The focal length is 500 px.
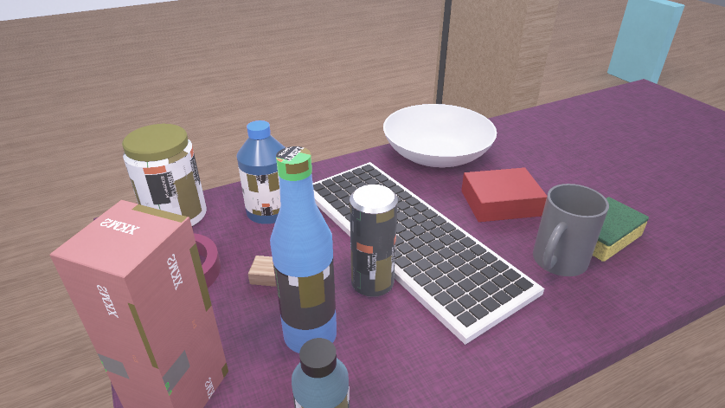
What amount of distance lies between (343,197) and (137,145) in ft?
0.951

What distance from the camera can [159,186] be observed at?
2.165 feet

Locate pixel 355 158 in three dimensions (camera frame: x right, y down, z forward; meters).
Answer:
(-0.013, -0.078, 0.877)

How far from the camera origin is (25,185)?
2041 millimetres

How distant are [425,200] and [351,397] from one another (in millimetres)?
354

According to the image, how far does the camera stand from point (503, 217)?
0.733m

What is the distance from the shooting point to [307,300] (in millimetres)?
496

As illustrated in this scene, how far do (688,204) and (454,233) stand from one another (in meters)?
0.379

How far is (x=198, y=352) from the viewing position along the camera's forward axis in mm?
464

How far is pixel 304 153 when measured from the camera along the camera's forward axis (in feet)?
1.428

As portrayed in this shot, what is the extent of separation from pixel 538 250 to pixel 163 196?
0.498 m

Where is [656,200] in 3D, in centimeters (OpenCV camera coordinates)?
(45.0, -0.5, 77.5)

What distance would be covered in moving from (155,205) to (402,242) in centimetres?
33.7

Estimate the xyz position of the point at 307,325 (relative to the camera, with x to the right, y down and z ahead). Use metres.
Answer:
(-0.056, 0.124, 0.517)

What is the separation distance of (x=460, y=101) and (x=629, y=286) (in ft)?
5.415

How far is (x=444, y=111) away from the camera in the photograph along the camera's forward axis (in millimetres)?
940

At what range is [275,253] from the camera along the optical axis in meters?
0.473

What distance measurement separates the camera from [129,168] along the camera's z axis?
654 mm

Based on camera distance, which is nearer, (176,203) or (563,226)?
(563,226)
